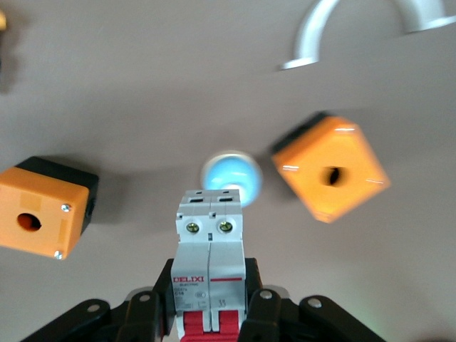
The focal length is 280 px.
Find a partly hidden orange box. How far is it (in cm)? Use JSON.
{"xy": [45, 206], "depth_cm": 25.5}
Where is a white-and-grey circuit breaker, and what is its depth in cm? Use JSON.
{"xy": [211, 249], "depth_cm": 14.3}
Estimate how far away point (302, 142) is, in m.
0.268
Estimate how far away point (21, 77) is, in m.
0.269
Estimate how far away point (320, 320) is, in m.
0.098
